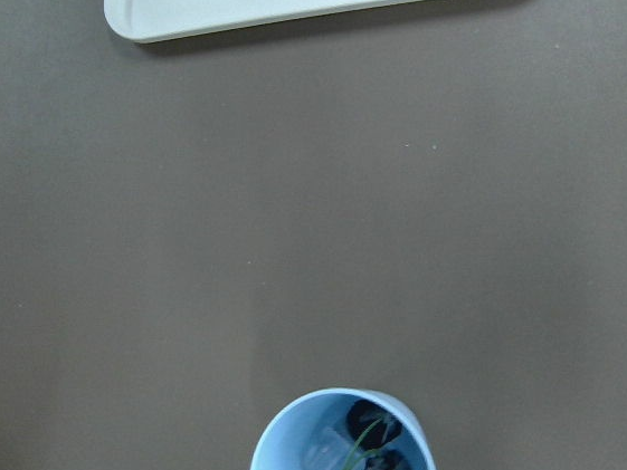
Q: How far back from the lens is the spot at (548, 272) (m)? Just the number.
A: 0.272
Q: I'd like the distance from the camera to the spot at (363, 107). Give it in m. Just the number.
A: 0.313
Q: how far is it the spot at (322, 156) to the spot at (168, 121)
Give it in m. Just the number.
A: 0.112
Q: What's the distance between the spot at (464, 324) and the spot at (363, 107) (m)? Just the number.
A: 0.140
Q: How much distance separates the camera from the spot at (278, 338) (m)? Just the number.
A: 0.304
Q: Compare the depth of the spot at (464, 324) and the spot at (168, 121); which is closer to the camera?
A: spot at (464, 324)
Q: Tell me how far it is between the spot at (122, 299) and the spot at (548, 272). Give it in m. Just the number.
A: 0.256
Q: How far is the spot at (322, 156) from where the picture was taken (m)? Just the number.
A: 0.315
